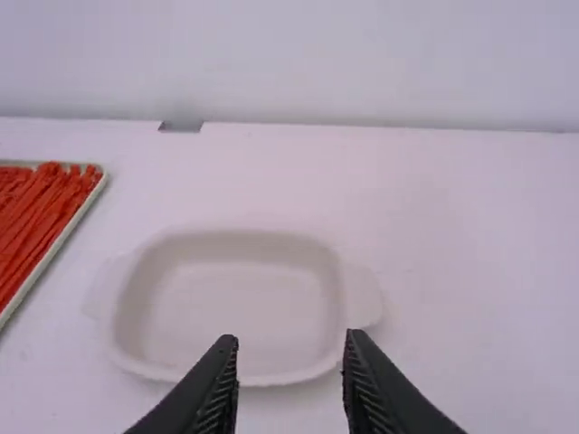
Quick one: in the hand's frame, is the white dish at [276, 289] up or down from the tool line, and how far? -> Down: 12.8 cm
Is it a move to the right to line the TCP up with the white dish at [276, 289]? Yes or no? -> No
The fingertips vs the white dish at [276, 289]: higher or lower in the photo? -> Lower
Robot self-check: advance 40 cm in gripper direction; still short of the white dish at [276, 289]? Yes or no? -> No
